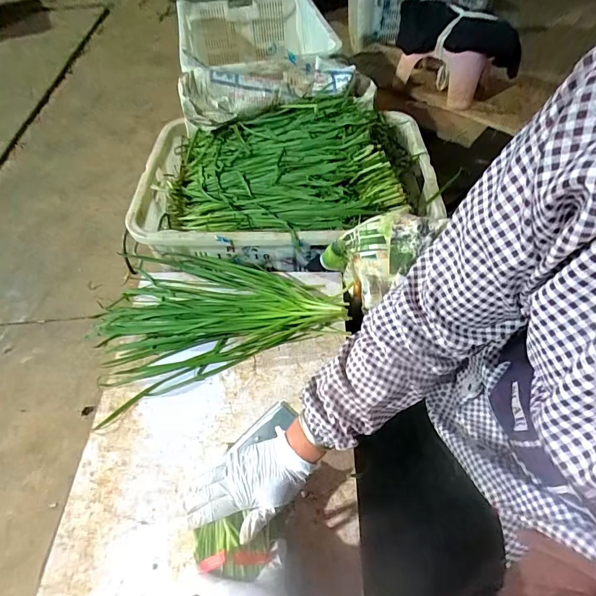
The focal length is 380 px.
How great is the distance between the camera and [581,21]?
1.99 meters

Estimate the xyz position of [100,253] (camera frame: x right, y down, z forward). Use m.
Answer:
(-0.609, -0.138, 1.159)

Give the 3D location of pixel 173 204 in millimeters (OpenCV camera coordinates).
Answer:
(-301, -226, 909)

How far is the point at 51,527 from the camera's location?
78.9cm

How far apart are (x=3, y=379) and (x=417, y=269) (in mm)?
1066

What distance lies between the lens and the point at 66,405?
93.0cm

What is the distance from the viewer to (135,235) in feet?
2.45

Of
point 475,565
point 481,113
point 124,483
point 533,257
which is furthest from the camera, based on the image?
point 481,113

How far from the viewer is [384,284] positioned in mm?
623

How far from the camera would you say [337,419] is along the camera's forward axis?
45.6 centimetres

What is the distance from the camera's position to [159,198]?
90.7 centimetres

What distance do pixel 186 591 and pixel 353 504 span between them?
0.23 metres

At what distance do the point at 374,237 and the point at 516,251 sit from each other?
323mm

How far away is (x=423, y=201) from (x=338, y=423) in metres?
0.56

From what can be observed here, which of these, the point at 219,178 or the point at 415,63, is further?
the point at 415,63

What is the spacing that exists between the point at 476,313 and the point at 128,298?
0.61 m

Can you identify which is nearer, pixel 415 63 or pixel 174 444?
pixel 174 444

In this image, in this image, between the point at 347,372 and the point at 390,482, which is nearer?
the point at 347,372

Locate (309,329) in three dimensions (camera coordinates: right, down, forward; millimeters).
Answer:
(20, 56, 676)

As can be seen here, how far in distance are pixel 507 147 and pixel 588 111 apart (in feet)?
0.27

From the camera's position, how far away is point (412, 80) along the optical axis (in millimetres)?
1415

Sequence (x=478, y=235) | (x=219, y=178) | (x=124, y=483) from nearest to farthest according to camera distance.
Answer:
(x=478, y=235) → (x=124, y=483) → (x=219, y=178)

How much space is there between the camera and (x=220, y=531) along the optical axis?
18.18 inches
